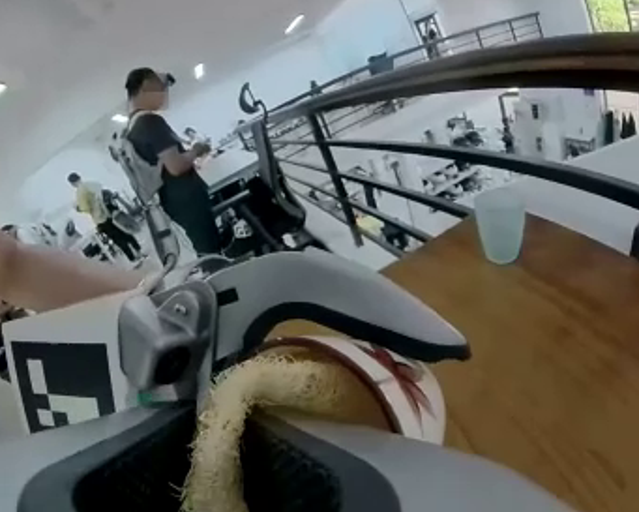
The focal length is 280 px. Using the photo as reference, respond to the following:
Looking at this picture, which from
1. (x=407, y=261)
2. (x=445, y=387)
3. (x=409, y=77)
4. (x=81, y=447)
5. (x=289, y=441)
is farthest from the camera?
(x=409, y=77)

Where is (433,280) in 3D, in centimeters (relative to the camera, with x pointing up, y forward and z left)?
(-3.9, 49.1, -19.3)

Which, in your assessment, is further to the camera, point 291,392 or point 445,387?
point 445,387

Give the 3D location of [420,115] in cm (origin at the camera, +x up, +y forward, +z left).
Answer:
(207.2, 421.1, -161.3)

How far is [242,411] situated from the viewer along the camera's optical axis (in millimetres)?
88

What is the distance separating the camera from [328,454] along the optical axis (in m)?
0.069

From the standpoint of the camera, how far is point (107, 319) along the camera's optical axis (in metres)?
0.087

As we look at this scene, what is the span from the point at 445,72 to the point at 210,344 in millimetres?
719

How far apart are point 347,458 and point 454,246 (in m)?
0.532

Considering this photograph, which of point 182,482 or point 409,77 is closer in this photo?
point 182,482

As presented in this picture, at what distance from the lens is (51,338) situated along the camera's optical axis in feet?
0.257

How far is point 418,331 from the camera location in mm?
112

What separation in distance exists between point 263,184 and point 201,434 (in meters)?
1.653

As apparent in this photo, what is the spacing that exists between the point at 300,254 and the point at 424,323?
56 mm

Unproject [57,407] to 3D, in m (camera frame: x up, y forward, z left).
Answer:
(-0.068, 0.078, 0.107)

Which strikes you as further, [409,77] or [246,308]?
[409,77]

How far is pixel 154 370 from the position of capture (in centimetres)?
8.9

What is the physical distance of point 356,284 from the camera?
11.6cm

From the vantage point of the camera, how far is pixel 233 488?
80 mm

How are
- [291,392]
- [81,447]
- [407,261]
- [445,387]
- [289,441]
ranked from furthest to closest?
[407,261] → [445,387] → [291,392] → [289,441] → [81,447]

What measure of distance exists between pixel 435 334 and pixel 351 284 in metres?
0.038

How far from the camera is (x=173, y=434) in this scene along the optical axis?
7.4 cm
